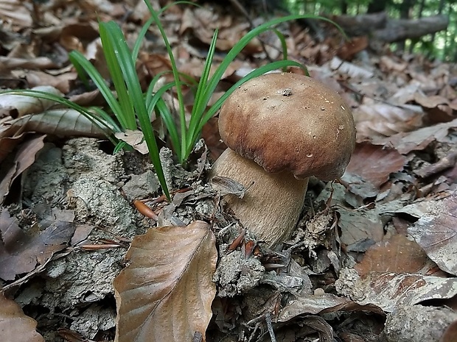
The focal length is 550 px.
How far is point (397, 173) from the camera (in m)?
0.384
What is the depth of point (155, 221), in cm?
29.4
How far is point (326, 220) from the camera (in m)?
0.314
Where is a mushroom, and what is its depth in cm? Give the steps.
Pixel: (281, 148)
Endpoints: (253, 230), (306, 77)
Size in pixels = √((306 - 253)² + (230 - 77)²) = 162 px
Real size ≈ 8.3 cm
Distance from the camera = focal length · real size / size in pixels = 550 · 8.3 / 162 = 28.2 cm
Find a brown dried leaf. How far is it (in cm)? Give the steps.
Pixel: (322, 306)
Endpoints: (281, 310), (380, 309)
Size in pixels = √((380 - 281)² + (310 - 309)²) = 99 px
Real size ≈ 4.9 cm
Distance from the camera = focal length · real size / size in pixels = 550 · 4.9 / 99 = 27.2 cm
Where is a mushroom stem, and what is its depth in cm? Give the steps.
Pixel: (263, 197)
Endpoints: (221, 154), (293, 228)
Size in pixels = √((293 - 221)² + (228 - 154)²) = 103 px
Real size ≈ 5.8 cm
Distance from the camera = focal length · real size / size in pixels = 550 · 5.8 / 103 = 31.0 cm
